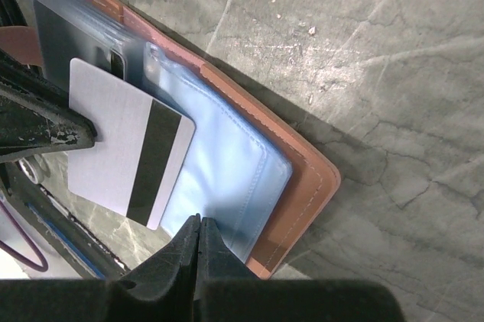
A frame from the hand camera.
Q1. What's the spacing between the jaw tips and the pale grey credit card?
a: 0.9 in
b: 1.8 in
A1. b

